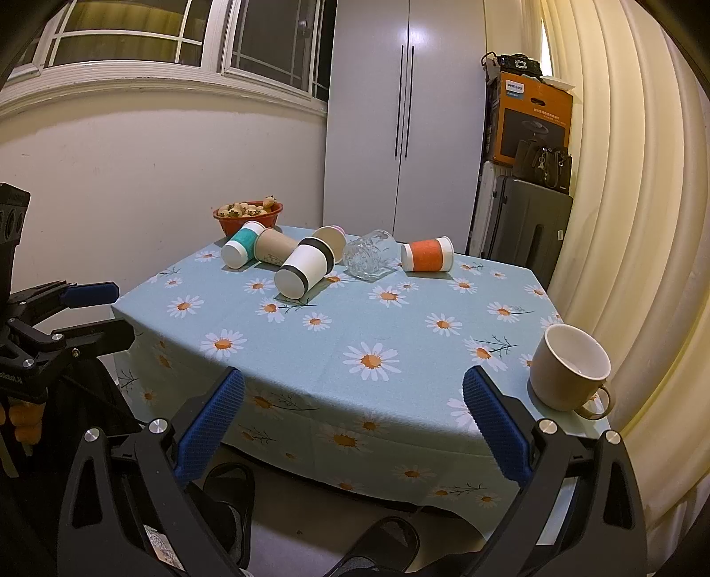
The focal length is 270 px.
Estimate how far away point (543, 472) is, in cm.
4.6
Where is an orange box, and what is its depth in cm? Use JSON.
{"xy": [526, 109], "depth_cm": 93.6}
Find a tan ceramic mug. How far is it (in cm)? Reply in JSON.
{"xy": [568, 369], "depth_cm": 20.0}
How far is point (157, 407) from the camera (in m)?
0.398
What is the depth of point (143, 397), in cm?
38.8
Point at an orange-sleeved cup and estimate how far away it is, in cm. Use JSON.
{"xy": [432, 255], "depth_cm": 49.6}
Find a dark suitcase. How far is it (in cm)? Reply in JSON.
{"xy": [526, 231], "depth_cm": 105.7}
